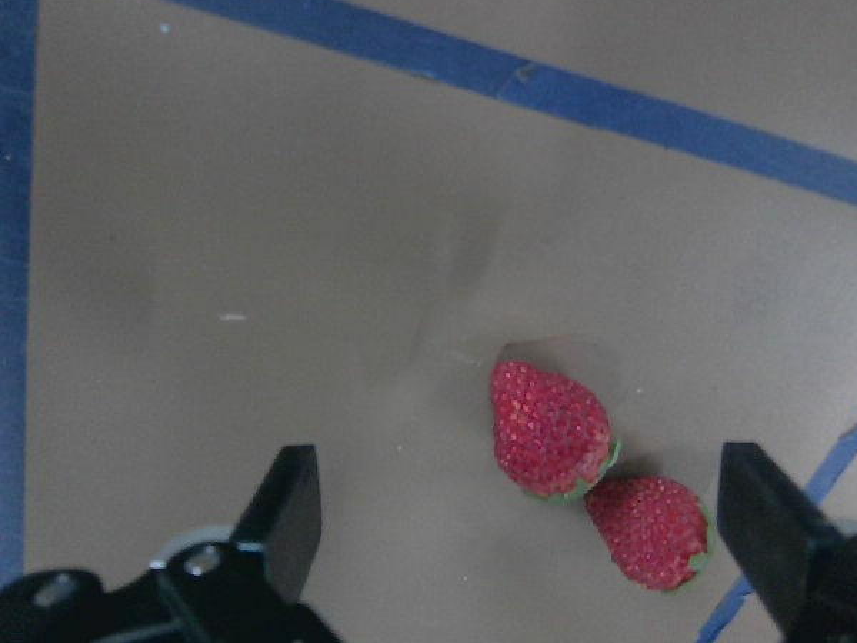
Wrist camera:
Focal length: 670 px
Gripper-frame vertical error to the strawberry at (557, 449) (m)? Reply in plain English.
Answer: Should be 0.002 m up.
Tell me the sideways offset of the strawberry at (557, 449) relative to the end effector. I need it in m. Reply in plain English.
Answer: Maybe 0.010 m right.
